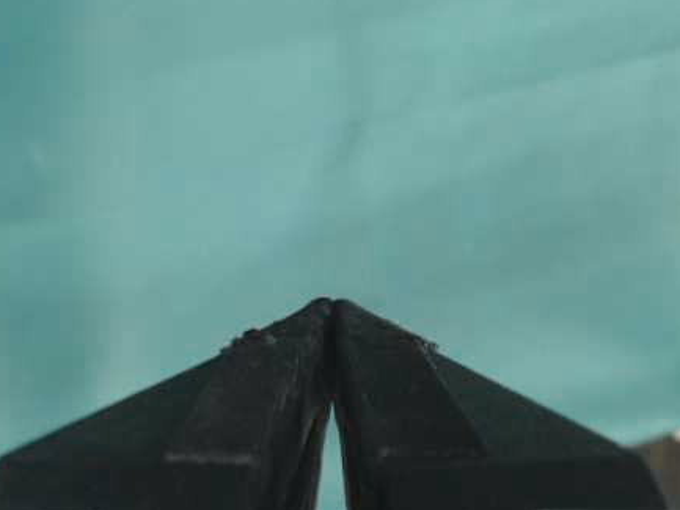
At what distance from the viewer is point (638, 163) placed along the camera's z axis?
48.8cm

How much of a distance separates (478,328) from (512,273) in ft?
0.11

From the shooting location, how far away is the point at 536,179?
0.48 metres

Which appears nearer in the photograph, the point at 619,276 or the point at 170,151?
the point at 170,151

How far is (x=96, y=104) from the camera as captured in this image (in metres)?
0.41

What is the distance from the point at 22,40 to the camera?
394 millimetres

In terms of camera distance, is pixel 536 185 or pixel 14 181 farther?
pixel 536 185

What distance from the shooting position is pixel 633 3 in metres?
0.45

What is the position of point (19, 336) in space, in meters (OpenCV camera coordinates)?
(-0.144, 0.037, 0.445)

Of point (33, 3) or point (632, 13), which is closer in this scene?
point (33, 3)

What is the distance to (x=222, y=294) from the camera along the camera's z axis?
0.47 metres

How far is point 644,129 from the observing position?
48.0cm

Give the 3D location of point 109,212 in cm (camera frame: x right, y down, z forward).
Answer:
(-10.0, -1.8, 43.4)

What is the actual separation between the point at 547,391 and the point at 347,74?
8.37 inches

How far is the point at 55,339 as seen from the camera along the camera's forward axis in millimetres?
136

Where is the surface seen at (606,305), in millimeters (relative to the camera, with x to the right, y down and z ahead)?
(139, 26, 523)

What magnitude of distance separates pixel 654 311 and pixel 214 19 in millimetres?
280

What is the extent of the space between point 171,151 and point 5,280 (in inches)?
3.67

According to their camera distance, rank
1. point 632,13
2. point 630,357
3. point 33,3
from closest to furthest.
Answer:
point 630,357, point 33,3, point 632,13

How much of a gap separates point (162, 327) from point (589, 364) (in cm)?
35.0

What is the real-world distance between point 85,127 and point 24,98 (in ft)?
0.09

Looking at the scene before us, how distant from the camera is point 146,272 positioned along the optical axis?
17.75 inches

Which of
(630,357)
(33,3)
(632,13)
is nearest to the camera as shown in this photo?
(630,357)
